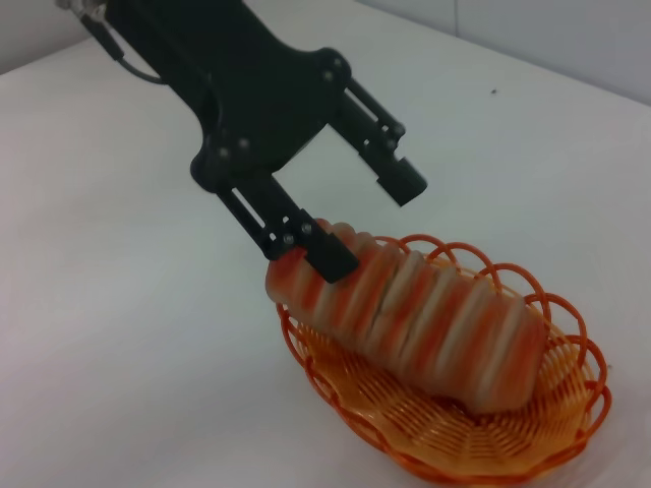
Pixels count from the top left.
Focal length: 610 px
Q1. Between the point at (473, 459) and the point at (450, 183), how far is it (centimetres)? Answer in a sentence.
A1. From the point at (450, 183) to the point at (473, 459) it is 23.0 centimeters.

Q2. Between the point at (619, 157) and the point at (545, 424), how far is it (centimetres)? Answer in a sentence.
A2. From the point at (545, 424) to the point at (619, 157) it is 24.1 centimeters.

Q3. Between the point at (365, 208) and the point at (76, 219), how far is it (centimetres)? Answer in a sentence.
A3. From the point at (76, 219) to the point at (365, 208) it is 24.6 centimeters.

